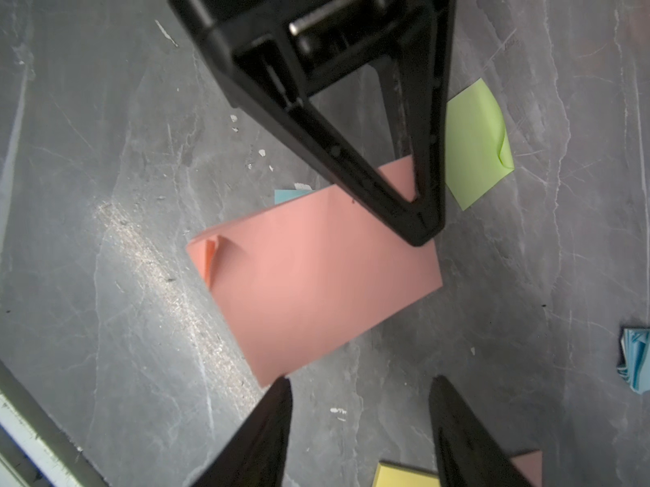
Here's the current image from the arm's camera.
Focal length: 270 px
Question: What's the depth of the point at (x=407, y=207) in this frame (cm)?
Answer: Close to 8.9 cm.

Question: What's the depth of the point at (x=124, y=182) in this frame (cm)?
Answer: Close to 18.1 cm.

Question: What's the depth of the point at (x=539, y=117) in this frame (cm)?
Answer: Close to 21.8 cm.

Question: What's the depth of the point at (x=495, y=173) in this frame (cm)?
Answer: Close to 21.1 cm.

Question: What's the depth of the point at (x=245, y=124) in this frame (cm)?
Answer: Close to 19.0 cm.

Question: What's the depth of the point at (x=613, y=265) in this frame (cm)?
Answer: Close to 22.6 cm.

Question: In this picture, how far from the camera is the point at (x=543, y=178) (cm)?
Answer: 21.7 cm.

